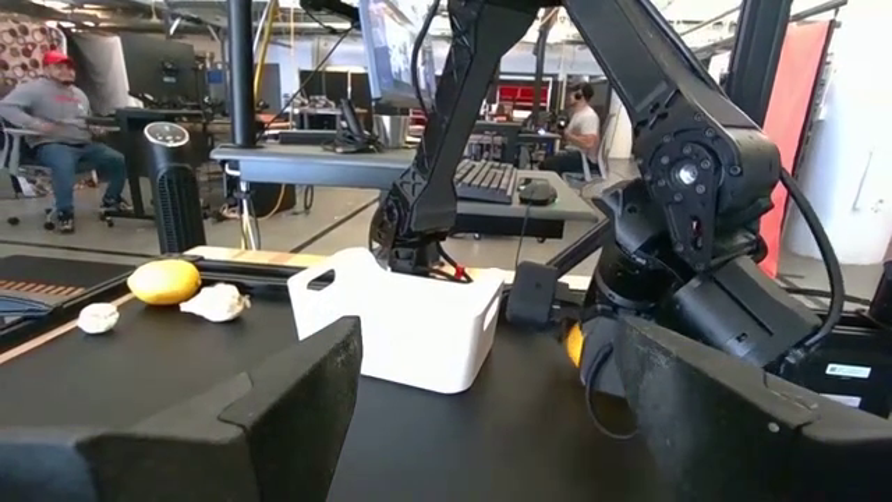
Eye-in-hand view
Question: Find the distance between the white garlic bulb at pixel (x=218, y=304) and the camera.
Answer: About 0.511 meters

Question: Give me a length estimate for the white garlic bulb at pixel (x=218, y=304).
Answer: About 0.073 meters

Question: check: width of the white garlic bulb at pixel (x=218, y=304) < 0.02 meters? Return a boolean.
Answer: False

